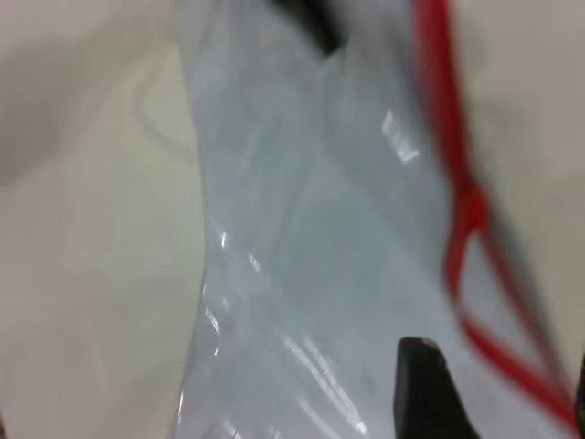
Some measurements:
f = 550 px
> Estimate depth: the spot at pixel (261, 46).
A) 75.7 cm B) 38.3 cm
B) 38.3 cm
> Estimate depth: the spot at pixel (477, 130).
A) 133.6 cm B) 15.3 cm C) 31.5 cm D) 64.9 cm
C) 31.5 cm
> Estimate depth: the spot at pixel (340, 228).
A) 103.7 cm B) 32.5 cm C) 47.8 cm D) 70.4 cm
B) 32.5 cm
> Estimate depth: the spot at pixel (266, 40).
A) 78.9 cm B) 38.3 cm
B) 38.3 cm
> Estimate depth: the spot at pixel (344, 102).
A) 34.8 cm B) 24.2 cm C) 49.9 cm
A) 34.8 cm
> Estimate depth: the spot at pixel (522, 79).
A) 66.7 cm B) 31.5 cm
B) 31.5 cm
